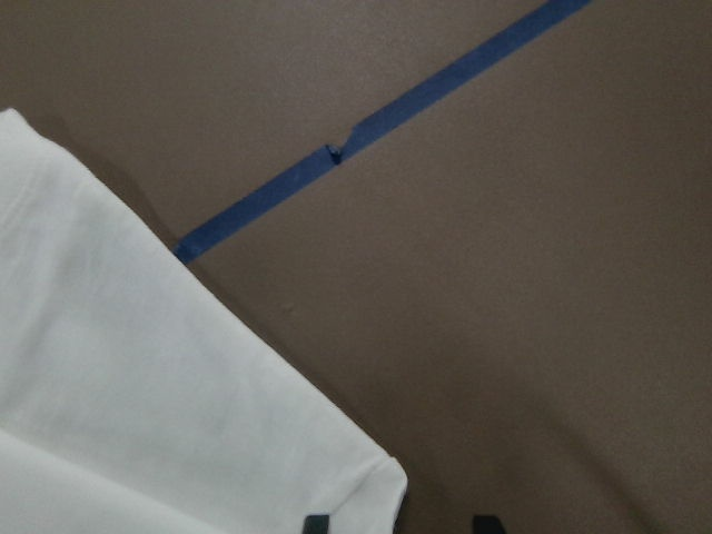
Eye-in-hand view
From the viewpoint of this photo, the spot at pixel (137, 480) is 17 cm away.
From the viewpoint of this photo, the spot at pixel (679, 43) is 19 cm away.
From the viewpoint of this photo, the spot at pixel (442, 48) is 20 cm away.
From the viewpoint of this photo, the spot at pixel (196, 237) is 19 cm away.
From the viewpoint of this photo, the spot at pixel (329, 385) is 18 cm away.
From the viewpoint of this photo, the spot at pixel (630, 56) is 19 cm away.
